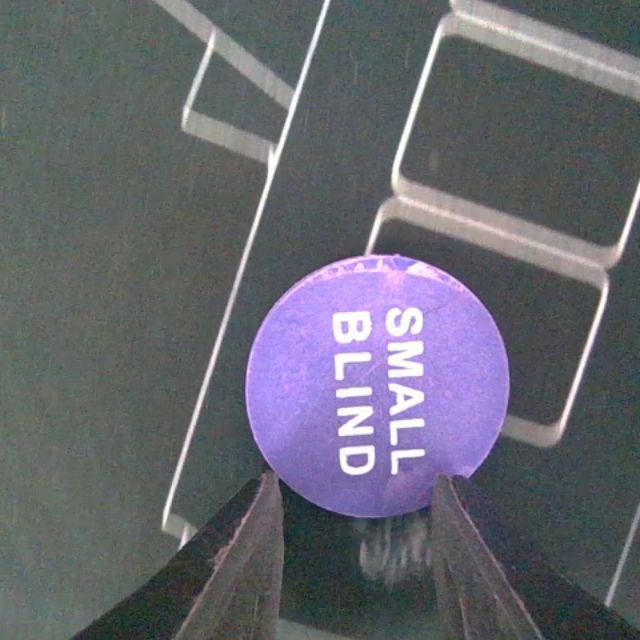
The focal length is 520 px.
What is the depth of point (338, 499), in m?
0.090
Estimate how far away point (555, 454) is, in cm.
9.9
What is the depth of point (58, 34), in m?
0.090
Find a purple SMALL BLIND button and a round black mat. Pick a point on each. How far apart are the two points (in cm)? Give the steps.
Purple SMALL BLIND button: pixel (379, 384), depth ~ 8.8 cm
Round black mat: pixel (54, 267), depth ~ 9.2 cm
Offset in the image plane ~ 6.1 cm
Depth offset = 9.2 - 8.8 = 0.4 cm
Straight-line distance = sqrt(offset in the image plane**2 + depth offset**2) = sqrt(6.1**2 + 0.4**2) = 6.1 cm
